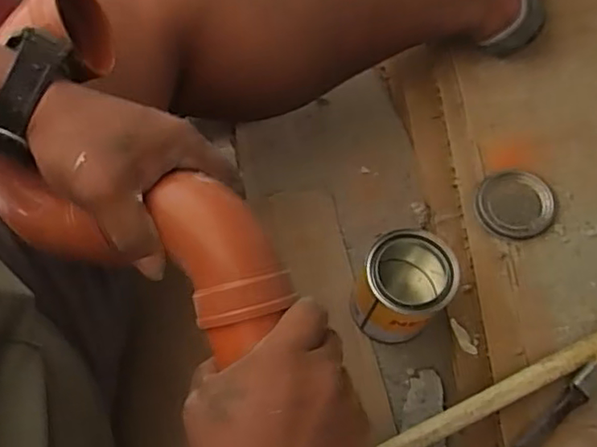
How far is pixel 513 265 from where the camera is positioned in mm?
576

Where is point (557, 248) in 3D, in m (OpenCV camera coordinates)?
(0.254, 0.027, 0.581)

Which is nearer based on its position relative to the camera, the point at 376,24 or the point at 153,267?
the point at 153,267

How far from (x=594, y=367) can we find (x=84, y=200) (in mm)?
458

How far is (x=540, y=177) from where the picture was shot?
0.607m

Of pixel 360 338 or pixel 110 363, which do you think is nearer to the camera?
pixel 110 363

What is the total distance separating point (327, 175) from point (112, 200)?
0.378 m

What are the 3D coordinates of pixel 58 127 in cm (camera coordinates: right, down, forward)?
(-13.1, -5.1, 31.0)

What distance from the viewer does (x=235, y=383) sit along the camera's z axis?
0.298 metres

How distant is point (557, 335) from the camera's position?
54.4 centimetres

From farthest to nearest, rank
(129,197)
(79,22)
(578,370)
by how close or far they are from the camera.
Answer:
(578,370) > (79,22) > (129,197)

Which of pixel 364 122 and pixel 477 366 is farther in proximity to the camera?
pixel 364 122

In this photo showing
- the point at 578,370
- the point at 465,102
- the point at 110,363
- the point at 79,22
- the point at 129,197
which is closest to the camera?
the point at 129,197

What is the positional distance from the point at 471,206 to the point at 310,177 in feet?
0.585

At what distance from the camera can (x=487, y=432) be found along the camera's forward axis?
0.535 meters

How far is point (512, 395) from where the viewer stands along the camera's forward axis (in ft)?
1.671

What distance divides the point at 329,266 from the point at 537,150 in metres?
0.246

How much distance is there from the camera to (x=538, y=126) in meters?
0.643

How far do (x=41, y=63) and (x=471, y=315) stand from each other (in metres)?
0.437

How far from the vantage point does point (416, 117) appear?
680 millimetres

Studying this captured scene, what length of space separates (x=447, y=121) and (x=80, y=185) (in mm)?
457

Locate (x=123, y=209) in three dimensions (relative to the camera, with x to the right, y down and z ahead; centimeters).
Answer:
(-9.9, -0.7, 31.8)

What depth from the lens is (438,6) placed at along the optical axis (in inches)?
23.90
